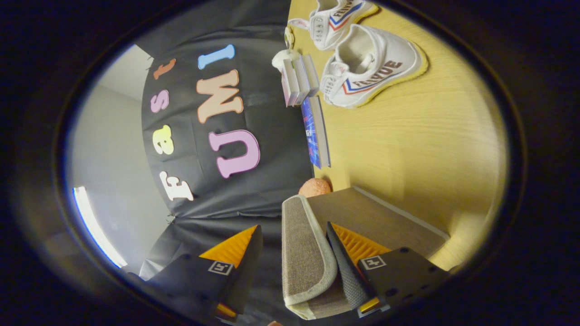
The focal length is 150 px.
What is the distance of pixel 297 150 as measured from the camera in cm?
87.7

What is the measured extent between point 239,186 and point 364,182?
837mm

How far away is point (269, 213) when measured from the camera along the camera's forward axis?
97.8 cm

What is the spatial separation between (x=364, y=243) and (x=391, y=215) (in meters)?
0.12

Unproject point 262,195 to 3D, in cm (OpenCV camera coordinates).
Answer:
(-20.5, 20.9, 97.1)

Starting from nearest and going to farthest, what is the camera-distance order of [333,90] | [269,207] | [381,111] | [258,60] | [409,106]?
[409,106]
[381,111]
[333,90]
[258,60]
[269,207]

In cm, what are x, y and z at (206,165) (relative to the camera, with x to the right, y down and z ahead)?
(-59.0, -2.9, 89.2)

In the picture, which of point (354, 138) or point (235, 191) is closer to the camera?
point (354, 138)

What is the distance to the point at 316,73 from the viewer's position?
14.74 inches

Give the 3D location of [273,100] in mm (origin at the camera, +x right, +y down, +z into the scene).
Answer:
(-111, -455, 773)

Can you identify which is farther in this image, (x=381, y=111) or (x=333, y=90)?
(x=333, y=90)

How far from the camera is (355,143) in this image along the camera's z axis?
0.30 metres

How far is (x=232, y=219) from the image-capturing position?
0.96m

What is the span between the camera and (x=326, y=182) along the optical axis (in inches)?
20.40

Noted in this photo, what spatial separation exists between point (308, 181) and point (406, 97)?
1.560 ft

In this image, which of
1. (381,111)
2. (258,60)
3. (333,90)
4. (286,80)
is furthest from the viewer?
(258,60)

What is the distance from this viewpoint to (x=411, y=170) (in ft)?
0.48

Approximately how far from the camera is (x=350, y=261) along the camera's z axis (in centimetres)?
7.3

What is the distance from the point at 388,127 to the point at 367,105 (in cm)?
6.4

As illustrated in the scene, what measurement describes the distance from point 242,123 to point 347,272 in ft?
2.97

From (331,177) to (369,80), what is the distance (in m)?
0.43

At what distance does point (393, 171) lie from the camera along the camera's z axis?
7.27 inches

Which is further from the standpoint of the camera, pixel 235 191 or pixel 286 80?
pixel 235 191
